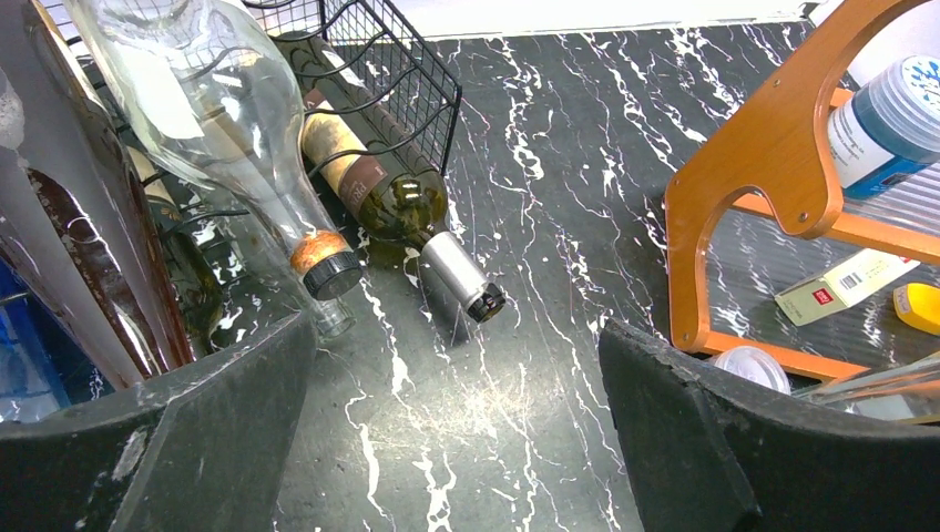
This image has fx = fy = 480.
Suppose the image is rotated so its right edge becomes the top edge. Would the wine bottle seen at x=80, y=246 be above or below the black cap seen at x=330, y=277?
Options: below | above
Answer: below
A robot computes the horizontal offset from the wine bottle seen at x=80, y=246 to the black cap seen at x=330, y=277 in image pixels, with x increasing rightward. Is that offset positive or negative?
Options: positive | negative
Answer: positive
